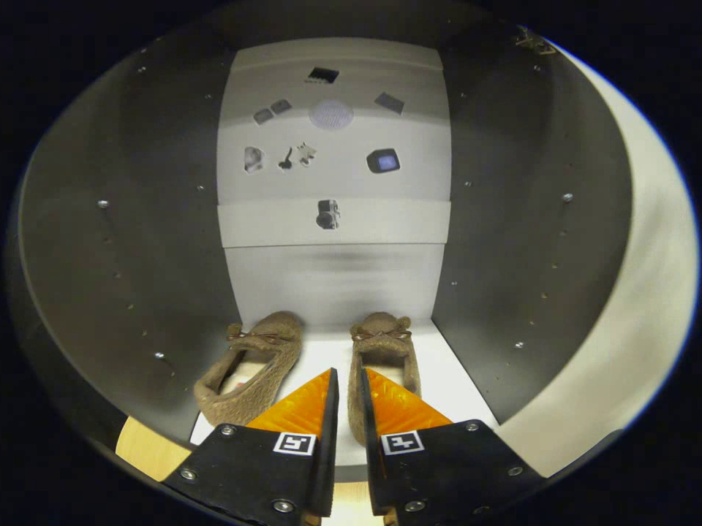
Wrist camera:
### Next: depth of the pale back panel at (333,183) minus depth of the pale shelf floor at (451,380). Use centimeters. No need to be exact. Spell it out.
six centimetres

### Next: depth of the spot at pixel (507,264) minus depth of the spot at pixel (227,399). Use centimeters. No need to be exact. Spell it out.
seven centimetres

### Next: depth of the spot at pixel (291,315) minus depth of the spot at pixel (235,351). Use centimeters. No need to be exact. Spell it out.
fifteen centimetres

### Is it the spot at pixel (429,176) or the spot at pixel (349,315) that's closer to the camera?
the spot at pixel (429,176)

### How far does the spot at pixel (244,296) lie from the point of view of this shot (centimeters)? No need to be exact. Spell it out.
thirty-eight centimetres

